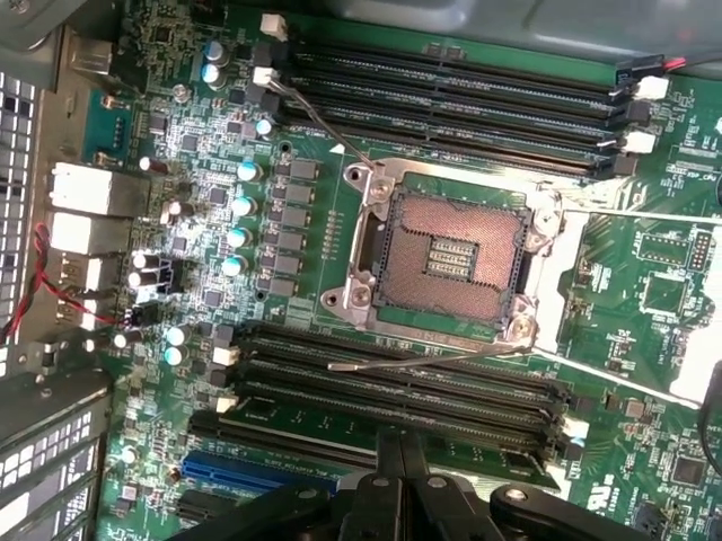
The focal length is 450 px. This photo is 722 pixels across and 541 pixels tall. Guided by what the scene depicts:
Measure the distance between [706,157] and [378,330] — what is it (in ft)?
0.508

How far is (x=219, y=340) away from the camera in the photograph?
199mm

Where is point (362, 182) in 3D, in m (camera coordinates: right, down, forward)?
(0.001, -0.041, 0.193)

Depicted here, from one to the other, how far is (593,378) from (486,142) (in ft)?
0.370

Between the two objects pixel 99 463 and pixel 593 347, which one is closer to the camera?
pixel 593 347

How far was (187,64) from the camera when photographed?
0.640 feet

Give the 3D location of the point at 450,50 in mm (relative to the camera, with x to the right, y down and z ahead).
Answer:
(38, -95, 185)

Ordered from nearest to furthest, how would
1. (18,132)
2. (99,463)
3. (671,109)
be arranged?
(18,132), (671,109), (99,463)

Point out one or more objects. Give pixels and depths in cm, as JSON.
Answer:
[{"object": "CPU socket", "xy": [448, 254], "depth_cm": 19.3}, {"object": "motherboard", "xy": [632, 224], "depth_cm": 18.7}]

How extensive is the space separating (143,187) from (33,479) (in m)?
0.125

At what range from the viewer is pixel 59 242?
176 mm

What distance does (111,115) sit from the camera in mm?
194

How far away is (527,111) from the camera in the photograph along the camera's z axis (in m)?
0.183

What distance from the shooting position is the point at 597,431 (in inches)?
7.69

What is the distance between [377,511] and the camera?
90 mm

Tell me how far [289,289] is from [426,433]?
89 millimetres

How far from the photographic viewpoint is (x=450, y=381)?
0.197 metres
